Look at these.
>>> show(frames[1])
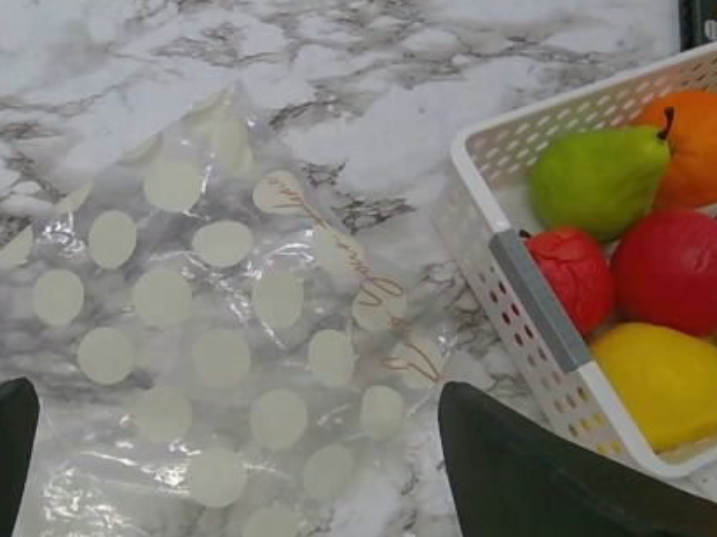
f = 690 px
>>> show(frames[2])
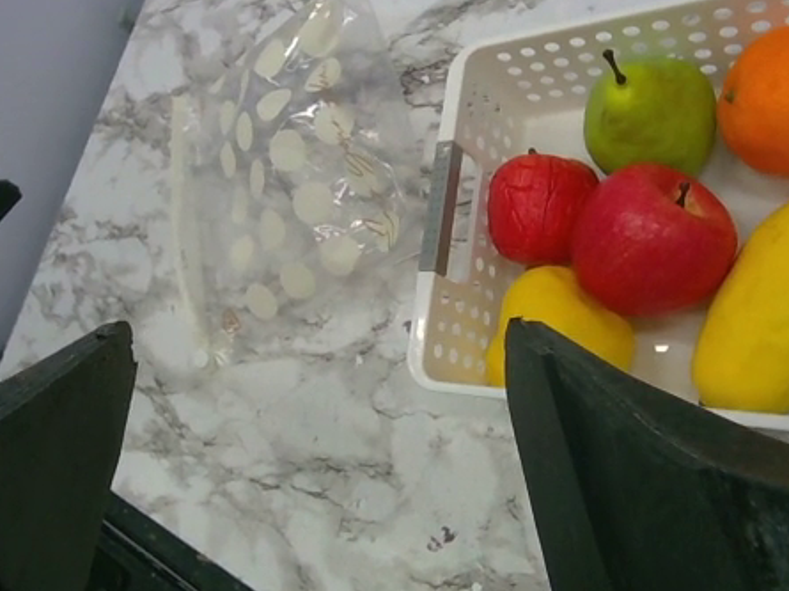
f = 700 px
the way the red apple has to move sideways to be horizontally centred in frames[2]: left.
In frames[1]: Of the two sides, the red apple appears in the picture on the right.
